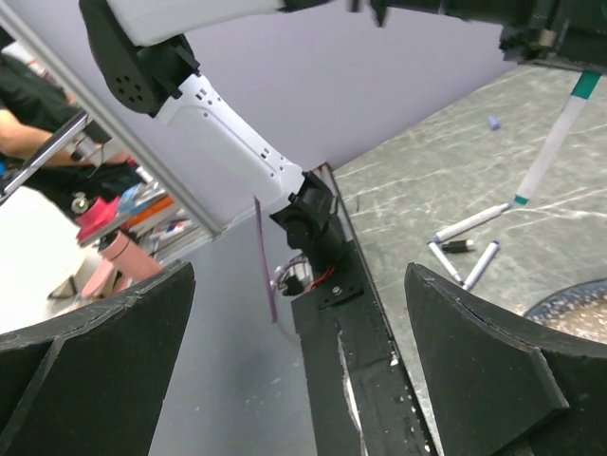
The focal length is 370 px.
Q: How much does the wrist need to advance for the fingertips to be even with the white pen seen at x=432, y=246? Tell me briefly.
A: About 228 mm, forward only.
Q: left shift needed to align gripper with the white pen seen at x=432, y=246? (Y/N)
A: N
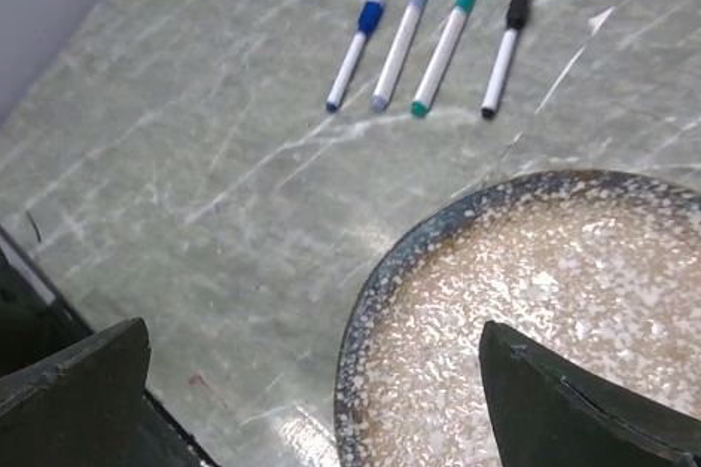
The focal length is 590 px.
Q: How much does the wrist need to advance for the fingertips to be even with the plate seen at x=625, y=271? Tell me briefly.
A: About 138 mm, forward only.
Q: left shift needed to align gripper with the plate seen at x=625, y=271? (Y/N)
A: N
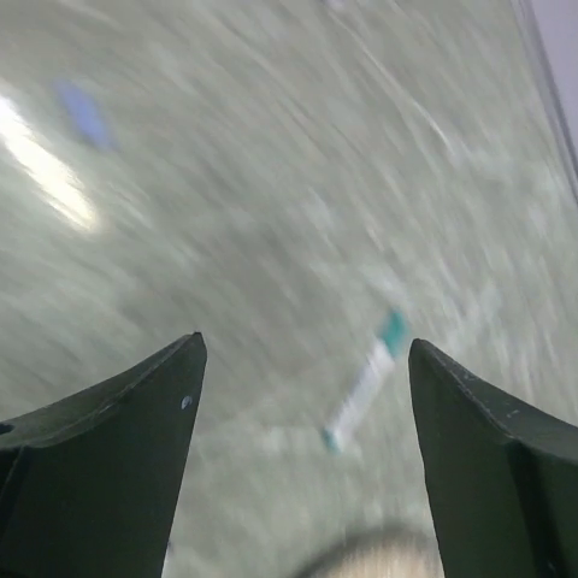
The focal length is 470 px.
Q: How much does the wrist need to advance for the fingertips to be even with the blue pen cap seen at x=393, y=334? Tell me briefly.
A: About 159 mm, forward only.
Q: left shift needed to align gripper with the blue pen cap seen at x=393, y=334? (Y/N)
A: N
